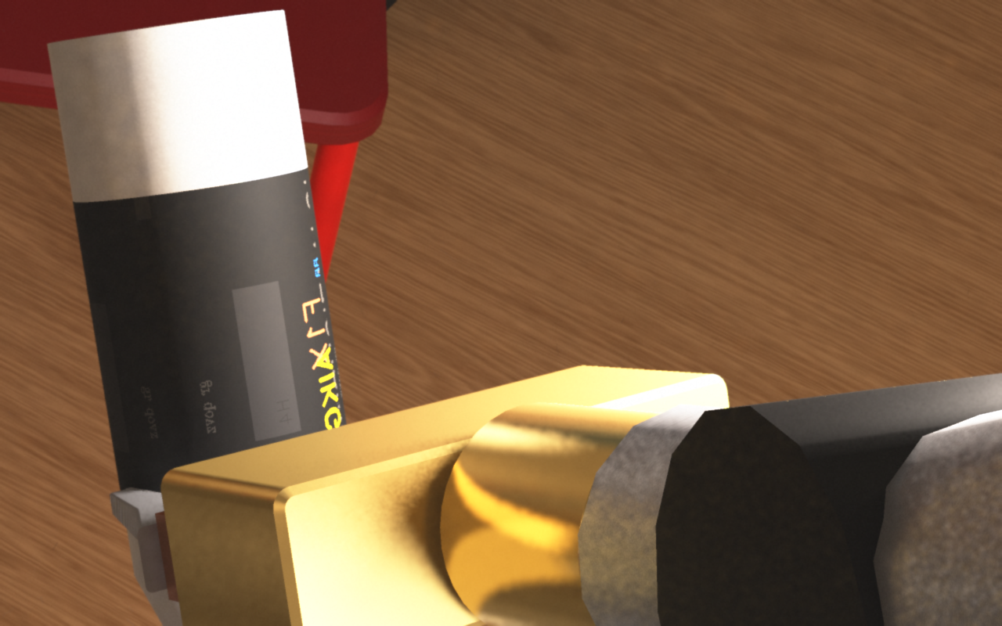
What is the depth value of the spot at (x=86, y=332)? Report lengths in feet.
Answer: 6.7 feet
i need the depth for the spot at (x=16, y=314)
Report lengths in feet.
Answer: 6.7 feet
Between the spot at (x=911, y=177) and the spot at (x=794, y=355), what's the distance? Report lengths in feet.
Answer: 1.1 feet
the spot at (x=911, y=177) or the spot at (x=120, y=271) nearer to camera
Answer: the spot at (x=120, y=271)
